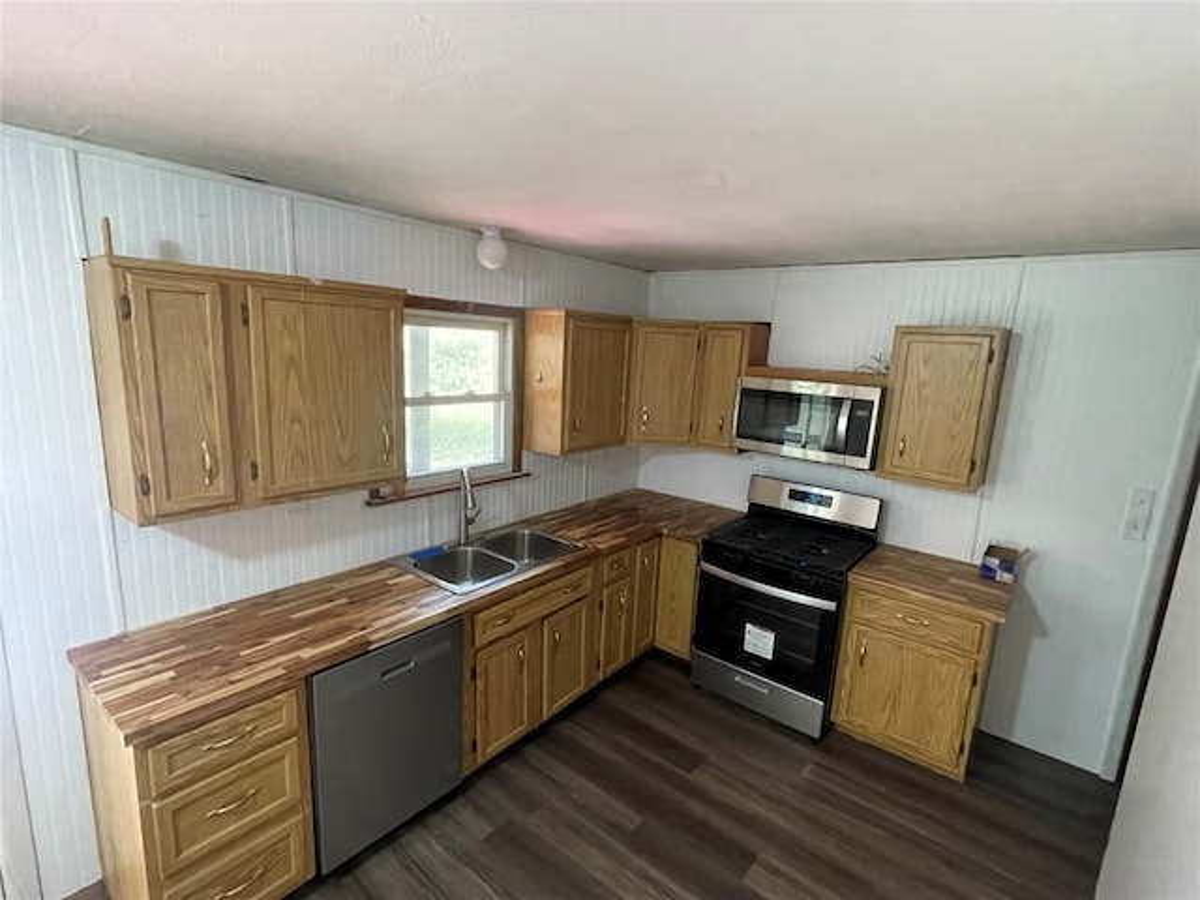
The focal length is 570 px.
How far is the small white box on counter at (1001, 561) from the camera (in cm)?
272.5
